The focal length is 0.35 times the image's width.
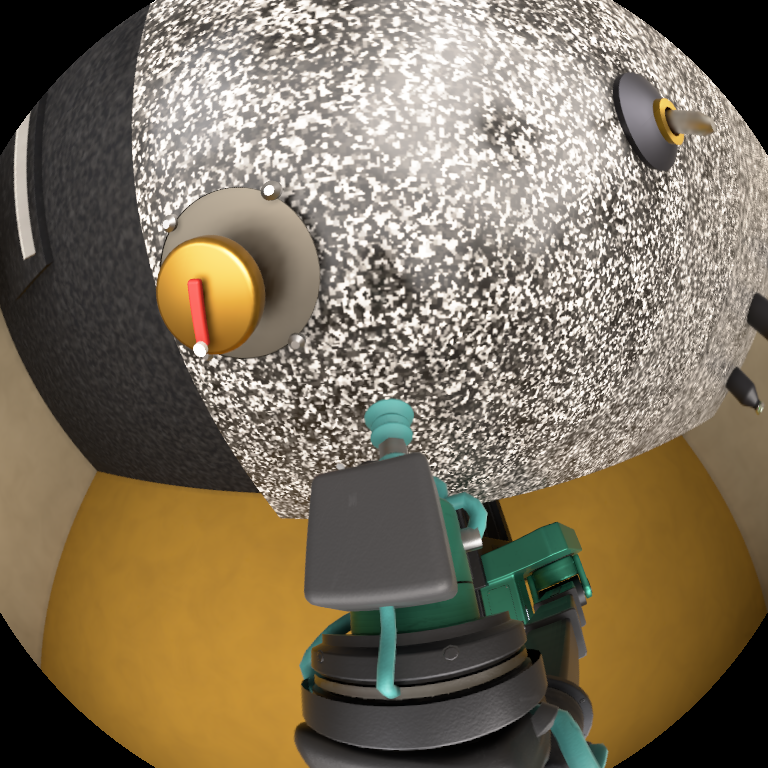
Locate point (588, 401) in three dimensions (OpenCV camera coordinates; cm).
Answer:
(24.9, 2.1, 26.2)

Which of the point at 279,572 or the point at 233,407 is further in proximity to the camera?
the point at 279,572

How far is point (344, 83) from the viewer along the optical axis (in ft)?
0.278

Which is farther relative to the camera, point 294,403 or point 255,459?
point 255,459

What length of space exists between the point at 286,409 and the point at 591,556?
222.5 centimetres

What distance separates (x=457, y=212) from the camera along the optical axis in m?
0.143

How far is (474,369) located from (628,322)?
0.627 feet

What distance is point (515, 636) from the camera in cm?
3.9

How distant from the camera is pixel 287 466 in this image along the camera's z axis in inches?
11.20

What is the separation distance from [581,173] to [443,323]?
169mm

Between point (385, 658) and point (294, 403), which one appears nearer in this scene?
point (385, 658)

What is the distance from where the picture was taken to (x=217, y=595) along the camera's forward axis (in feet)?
3.785

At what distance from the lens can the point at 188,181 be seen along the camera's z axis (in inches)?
4.24

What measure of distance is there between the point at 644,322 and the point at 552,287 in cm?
16.1

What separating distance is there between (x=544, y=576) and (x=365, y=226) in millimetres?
928

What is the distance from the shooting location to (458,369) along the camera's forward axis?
219mm

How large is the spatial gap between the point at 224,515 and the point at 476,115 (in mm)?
2354

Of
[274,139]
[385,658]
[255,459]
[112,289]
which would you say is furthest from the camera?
[112,289]

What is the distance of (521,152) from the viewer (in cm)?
11.4

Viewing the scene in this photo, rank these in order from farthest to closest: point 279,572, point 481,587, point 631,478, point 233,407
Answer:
point 631,478 > point 279,572 > point 481,587 > point 233,407

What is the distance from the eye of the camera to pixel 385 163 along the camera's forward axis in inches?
4.81

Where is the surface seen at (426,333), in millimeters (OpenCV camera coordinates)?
(32, -38, 196)

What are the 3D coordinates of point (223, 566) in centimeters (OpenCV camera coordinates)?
(-111.7, 127.0, 133.5)
